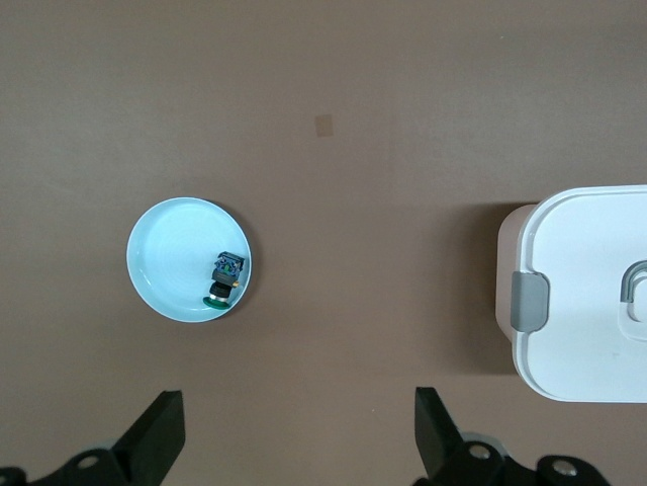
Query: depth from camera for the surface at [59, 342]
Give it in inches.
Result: It's 24.4 inches away.
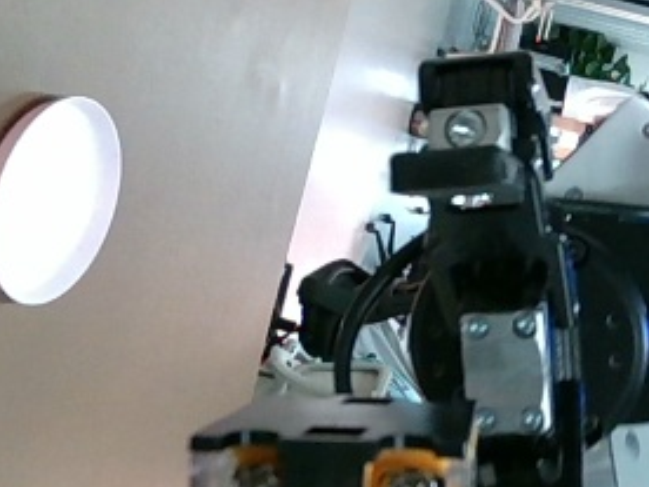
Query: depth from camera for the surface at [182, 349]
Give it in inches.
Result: It's 48.0 inches away.
